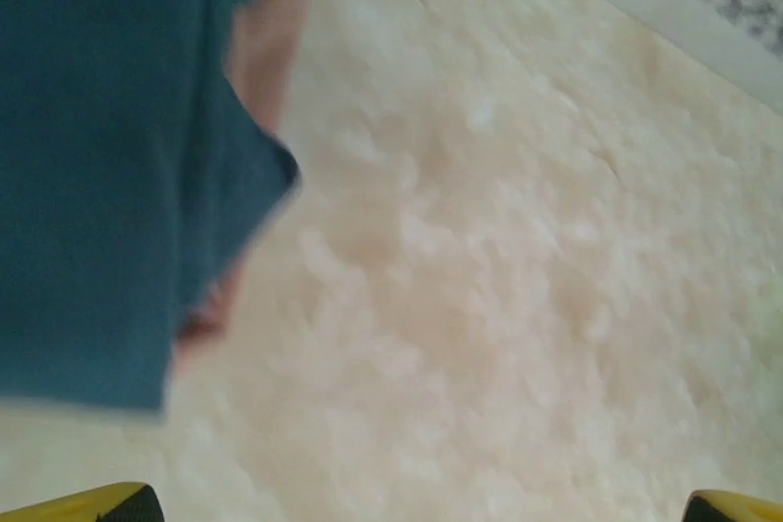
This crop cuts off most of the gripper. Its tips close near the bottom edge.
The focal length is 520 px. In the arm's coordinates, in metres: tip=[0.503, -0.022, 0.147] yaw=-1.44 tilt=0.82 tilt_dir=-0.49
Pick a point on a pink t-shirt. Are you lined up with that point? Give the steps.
Pink t-shirt: at (262, 68)
Spot straight below the gripper: (243, 460)
Offset right in the image ≈ -0.010 m (as if seen from straight overhead; perspective puts the point's pixel right of the landing spot)
Offset up in the image ≈ 0.145 m
Image right, in the arm's axes = (cos(yaw), sin(yaw)) = (cos(-1.44), sin(-1.44)) = (0.130, -0.991)
Image up, in the arm's axes = (-sin(yaw), cos(yaw)) = (0.991, 0.130)
Move = offset right × image right + offset up × image up = -0.010 × (0.130, -0.991) + 0.145 × (0.991, 0.130) = (0.142, 0.029) m
New position = tip + move = (0.503, -0.022) + (0.142, 0.029) = (0.645, 0.007) m
Distance to move = √(0.142² + 0.029²) = 0.145 m
Lined up (within 0.02 m)? 0.145 ≥ 0.02, so no
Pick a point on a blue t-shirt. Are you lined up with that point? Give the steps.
Blue t-shirt: at (93, 199)
Spot straight below the gripper: (243, 460)
Offset right in the image ≈ -0.057 m
Offset up in the image ≈ 0.073 m
Image right, in the arm's axes = (cos(yaw), sin(yaw)) = (cos(-1.44), sin(-1.44)) = (0.130, -0.991)
Image up, in the arm's axes = (-sin(yaw), cos(yaw)) = (0.991, 0.130)
Move = offset right × image right + offset up × image up = -0.057 × (0.130, -0.991) + 0.073 × (0.991, 0.130) = (0.065, 0.066) m
New position = tip + move = (0.503, -0.022) + (0.065, 0.066) = (0.568, 0.044) m
Distance to move = √(0.065² + 0.066²) = 0.093 m
Lined up (within 0.02 m)? 0.093 ≥ 0.02, so no
